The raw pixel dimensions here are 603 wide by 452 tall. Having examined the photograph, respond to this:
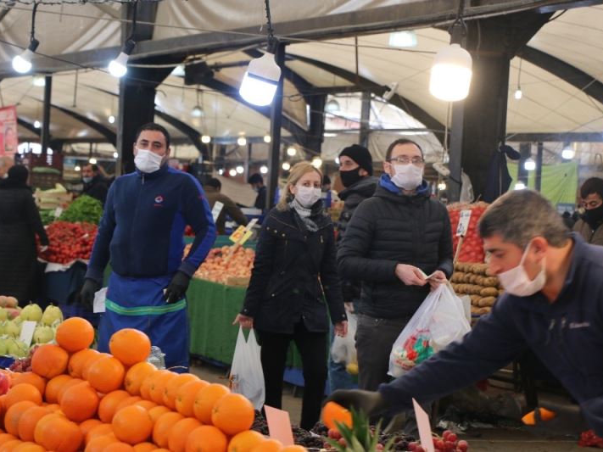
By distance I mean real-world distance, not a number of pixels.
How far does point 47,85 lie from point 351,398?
57.6ft

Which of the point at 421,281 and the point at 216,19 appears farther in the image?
the point at 216,19

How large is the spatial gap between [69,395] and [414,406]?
127 cm

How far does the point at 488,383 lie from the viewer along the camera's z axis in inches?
286

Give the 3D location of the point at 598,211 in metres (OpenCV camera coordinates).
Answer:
(2.48, -0.12, 7.01)

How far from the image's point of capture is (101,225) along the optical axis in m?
5.30

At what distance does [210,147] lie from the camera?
1272 inches

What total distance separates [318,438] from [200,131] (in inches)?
1100

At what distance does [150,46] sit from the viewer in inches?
450

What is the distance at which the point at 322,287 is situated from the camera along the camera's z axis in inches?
226

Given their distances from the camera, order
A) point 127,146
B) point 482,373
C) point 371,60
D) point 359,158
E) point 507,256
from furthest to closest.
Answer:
point 371,60 → point 127,146 → point 359,158 → point 482,373 → point 507,256

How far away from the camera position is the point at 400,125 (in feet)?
79.8

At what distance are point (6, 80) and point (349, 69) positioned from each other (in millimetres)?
11595

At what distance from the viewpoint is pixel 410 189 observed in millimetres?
4827

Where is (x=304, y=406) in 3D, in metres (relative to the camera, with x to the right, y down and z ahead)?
(0.02, 1.17, 5.44)

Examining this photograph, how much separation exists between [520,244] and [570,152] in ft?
70.4

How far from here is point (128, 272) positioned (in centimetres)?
497

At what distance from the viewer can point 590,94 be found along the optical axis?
17.2 meters

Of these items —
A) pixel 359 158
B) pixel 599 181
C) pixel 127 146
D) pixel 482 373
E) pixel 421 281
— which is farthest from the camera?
pixel 127 146

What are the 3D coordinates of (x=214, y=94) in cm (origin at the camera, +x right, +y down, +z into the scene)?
(-269, -405, 2587)

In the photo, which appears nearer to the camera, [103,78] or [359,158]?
[359,158]

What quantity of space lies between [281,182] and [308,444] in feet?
56.5

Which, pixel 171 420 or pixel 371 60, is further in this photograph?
pixel 371 60
